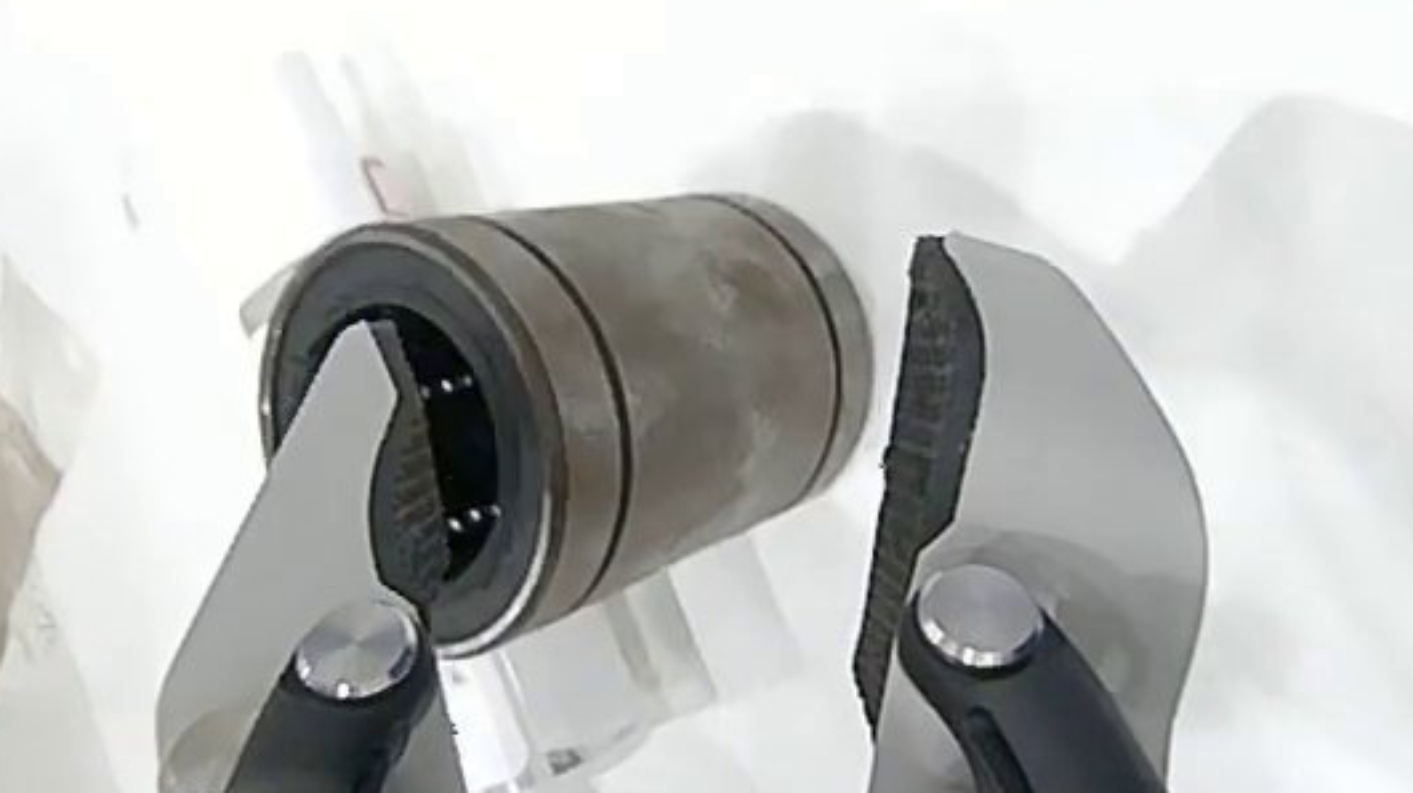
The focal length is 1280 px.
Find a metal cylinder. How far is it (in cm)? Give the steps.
Position in the image: (616, 384)
Opposite edges: (492, 216), (653, 570)
Apparent span = √((653 − 492)² + (570 − 216)²) = 389 px
Physical span ≈ 4.8 cm
Distance = focal length × physical span / apparent span = 1280 × 4.8 / 389 = 15.8 cm
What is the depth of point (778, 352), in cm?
17.4
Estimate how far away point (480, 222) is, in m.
0.150
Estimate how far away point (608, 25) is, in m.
0.211
